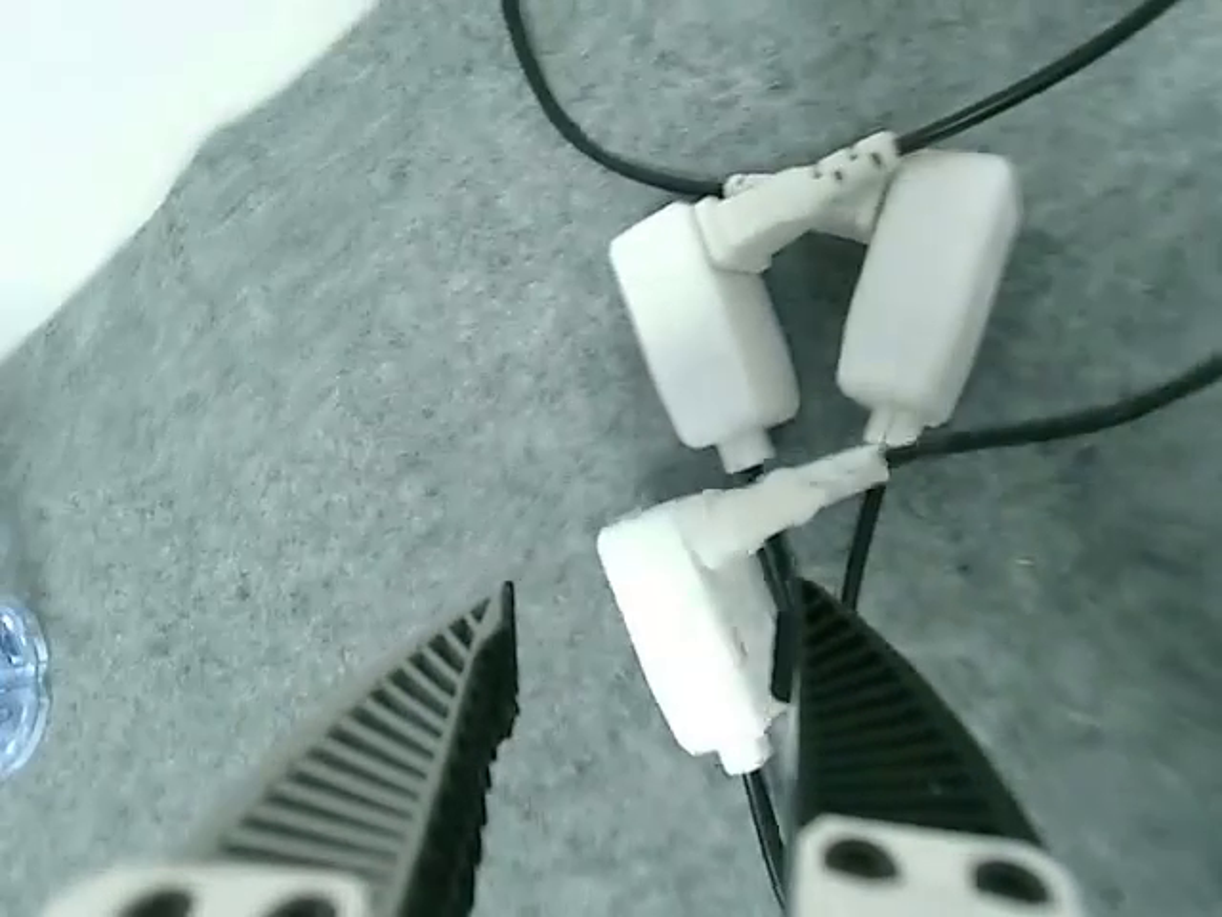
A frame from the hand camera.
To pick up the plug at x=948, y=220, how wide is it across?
Looks like 2.6cm.

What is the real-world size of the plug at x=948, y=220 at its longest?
5.8cm end to end.

